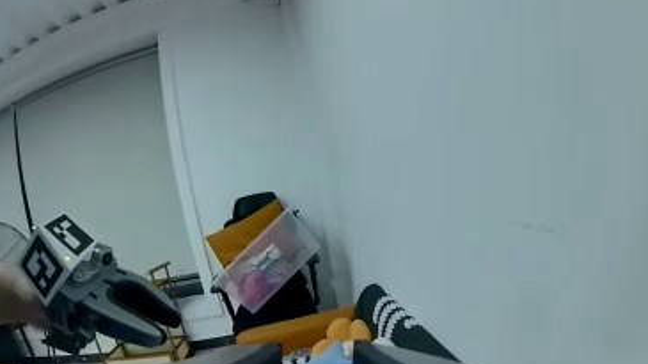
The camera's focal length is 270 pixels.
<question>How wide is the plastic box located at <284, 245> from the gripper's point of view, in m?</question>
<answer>0.31</answer>
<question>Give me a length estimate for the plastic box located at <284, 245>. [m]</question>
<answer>0.60</answer>
